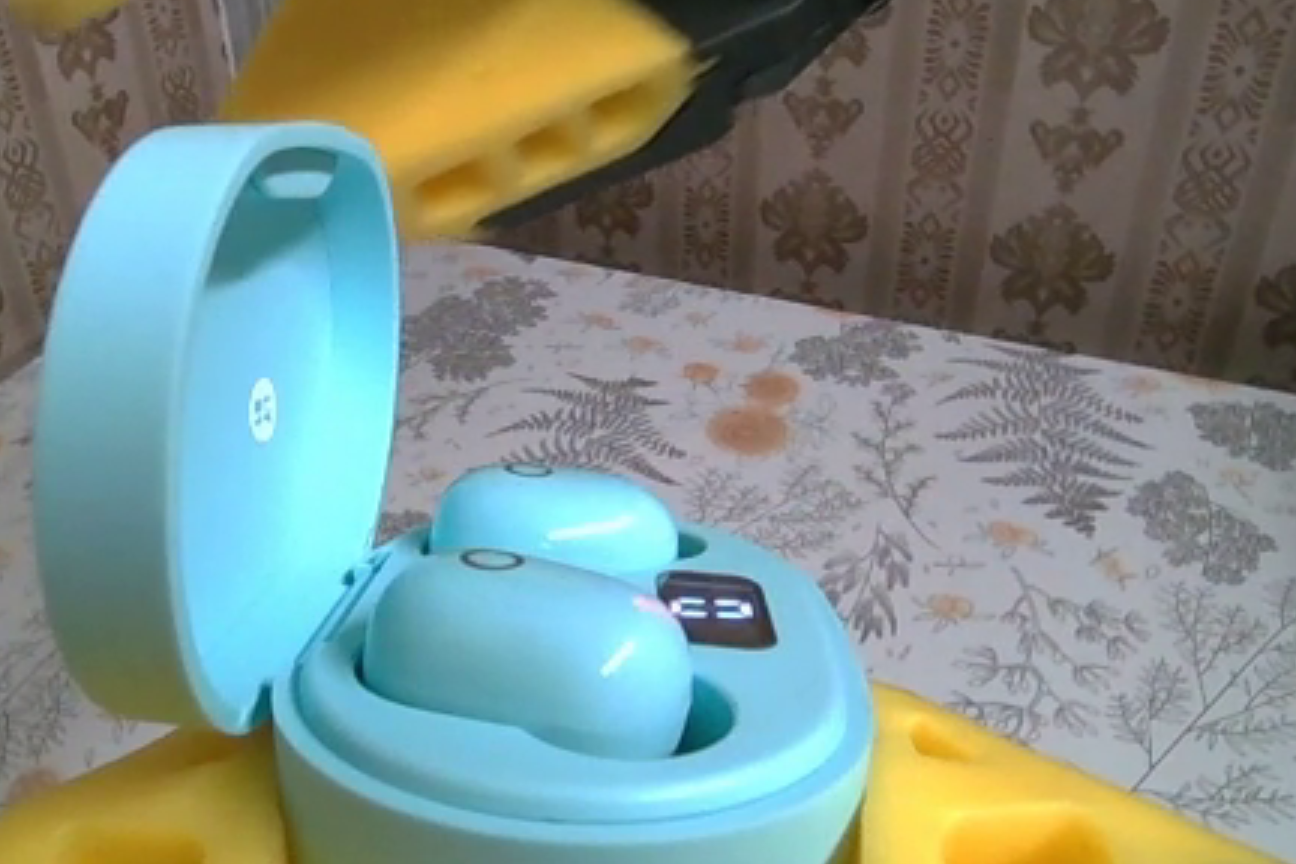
- If a gradient fades the image to black at its top edge, which of the lid or the cyan earbud at (x=559, y=652) would be dimmed more?
= the lid
- If the photo were rotated 180 degrees, which side of the cyan earbud at (x=559, y=652) would the lid be on, left or right?
= right
- If you spun the picture half a turn, which of the cyan earbud at (x=559, y=652) or the lid would sit higher in the frame?
= the cyan earbud
- If a flashlight at the cyan earbud at (x=559, y=652) were aimed straight at the lid, which way across the photo would its beam point, right or left?
= left
